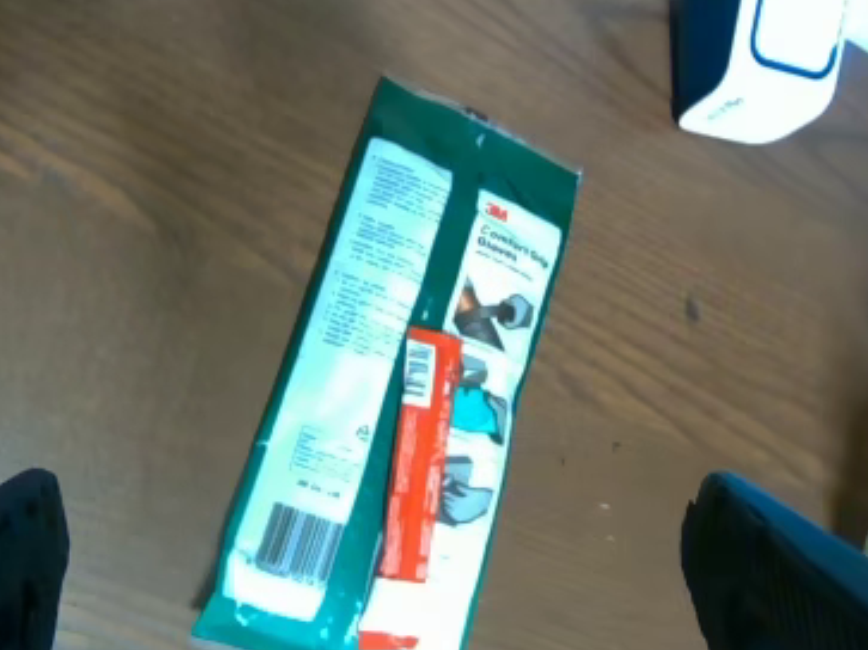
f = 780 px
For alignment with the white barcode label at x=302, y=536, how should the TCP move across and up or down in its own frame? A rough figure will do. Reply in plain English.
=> Needs 3 cm to the left and 22 cm down to point at the white barcode label at x=302, y=536.
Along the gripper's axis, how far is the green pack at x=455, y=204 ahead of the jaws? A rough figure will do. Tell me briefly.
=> The green pack is 33 cm ahead.
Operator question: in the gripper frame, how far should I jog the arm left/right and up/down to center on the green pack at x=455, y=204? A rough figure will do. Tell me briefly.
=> Shift 5 cm to the right and 10 cm down.
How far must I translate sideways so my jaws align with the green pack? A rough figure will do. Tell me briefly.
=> My estimate is 5 cm to the right.
